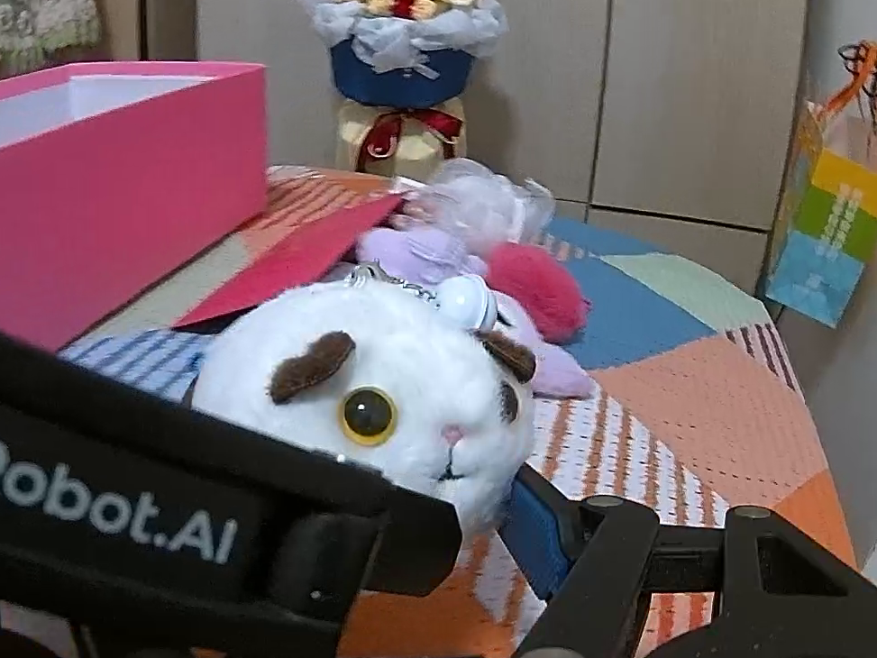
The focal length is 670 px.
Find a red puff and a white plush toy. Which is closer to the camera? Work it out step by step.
Red puff: at (531, 275), depth ≈ 34.3 cm
White plush toy: at (355, 369), depth ≈ 12.2 cm
Comparison: 12.2 < 34.3
Closer: white plush toy
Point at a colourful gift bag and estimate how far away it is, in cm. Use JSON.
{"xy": [841, 186], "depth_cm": 57.5}
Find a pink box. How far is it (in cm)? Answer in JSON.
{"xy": [35, 202], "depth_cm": 28.4}
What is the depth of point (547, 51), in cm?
99.1
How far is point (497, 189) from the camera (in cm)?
37.3
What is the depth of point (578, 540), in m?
0.103
